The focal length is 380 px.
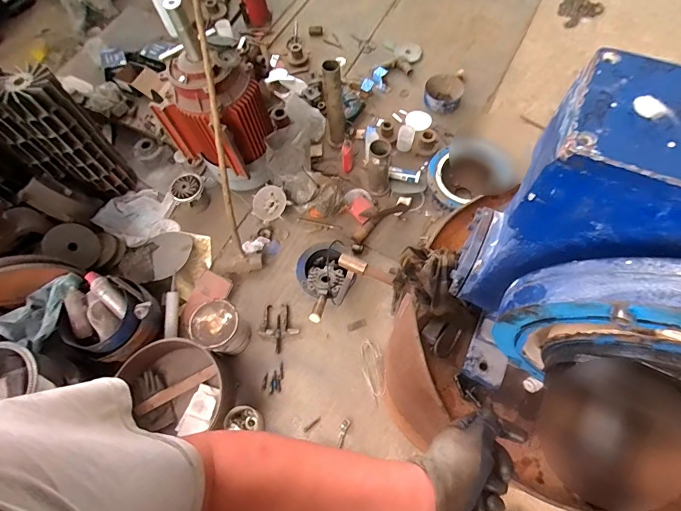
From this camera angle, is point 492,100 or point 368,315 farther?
point 492,100

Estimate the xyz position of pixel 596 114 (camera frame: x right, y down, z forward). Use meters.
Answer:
(0.200, -0.111, 0.301)

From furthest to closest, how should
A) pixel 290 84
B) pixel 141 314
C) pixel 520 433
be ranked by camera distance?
pixel 290 84
pixel 141 314
pixel 520 433

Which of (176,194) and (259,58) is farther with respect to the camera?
(176,194)

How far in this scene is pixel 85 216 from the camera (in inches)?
69.14

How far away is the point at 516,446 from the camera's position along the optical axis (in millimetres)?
585

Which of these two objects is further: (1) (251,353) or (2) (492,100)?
(2) (492,100)

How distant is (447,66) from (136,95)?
162.0cm

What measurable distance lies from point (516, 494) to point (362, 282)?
35.61 inches

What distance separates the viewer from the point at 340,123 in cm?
177.8

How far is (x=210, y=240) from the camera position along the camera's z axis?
1748 mm

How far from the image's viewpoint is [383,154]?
62.51 inches

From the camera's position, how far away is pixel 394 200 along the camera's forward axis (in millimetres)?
1810

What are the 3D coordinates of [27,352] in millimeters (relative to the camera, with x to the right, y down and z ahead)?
(-1061, 328, 1304)

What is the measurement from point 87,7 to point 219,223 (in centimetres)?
147.8

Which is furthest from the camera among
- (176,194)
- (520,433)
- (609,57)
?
(176,194)

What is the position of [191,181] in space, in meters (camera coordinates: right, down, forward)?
(-0.661, -0.327, 1.707)

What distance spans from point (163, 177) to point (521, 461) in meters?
1.856

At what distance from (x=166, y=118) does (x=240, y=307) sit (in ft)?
2.590

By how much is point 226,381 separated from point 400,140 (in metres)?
1.340

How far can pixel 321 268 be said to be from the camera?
160.7 centimetres

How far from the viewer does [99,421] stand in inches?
12.12

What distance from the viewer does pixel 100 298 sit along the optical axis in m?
1.391
